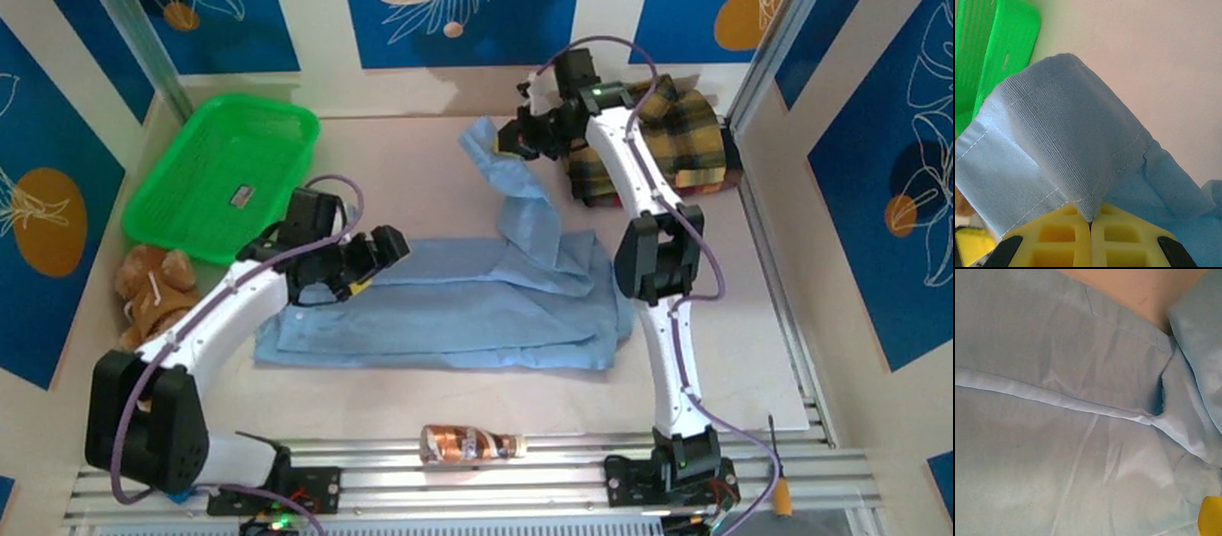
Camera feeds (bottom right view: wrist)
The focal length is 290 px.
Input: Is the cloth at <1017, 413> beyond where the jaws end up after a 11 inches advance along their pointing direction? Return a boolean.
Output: False
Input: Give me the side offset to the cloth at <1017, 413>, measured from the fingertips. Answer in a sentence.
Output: The side offset from the fingertips to the cloth at <1017, 413> works out to 4.1 centimeters left.
